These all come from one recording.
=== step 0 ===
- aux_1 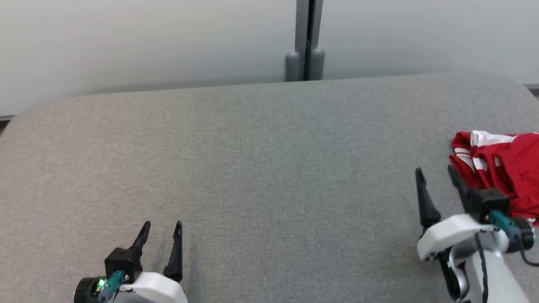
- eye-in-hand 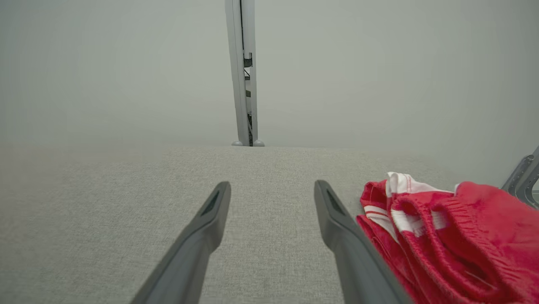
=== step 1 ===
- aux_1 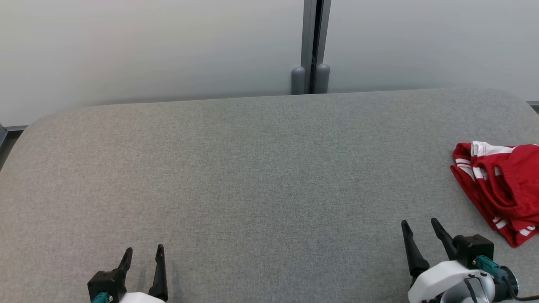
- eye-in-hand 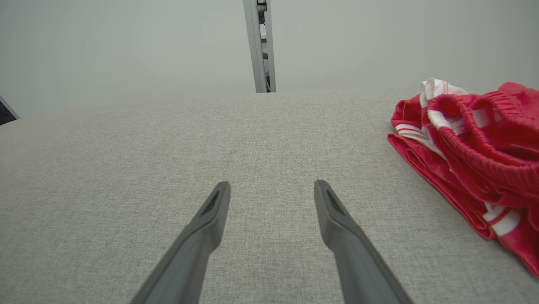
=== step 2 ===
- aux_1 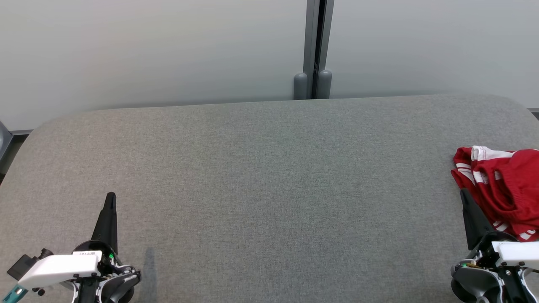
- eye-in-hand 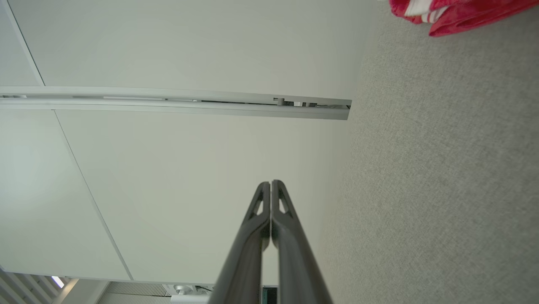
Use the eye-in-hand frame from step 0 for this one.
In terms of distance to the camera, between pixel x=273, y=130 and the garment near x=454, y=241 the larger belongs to pixel x=273, y=130.
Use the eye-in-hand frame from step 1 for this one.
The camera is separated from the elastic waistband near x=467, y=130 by 157 mm.
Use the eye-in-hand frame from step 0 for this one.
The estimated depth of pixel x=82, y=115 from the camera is 663 mm.
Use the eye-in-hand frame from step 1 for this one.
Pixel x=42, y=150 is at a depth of 293 mm.
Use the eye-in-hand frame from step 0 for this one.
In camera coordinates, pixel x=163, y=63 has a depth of 583 mm.
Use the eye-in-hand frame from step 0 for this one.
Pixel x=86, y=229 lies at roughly 221 mm from the camera.
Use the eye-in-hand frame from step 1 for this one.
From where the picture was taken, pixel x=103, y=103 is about 728 mm away.
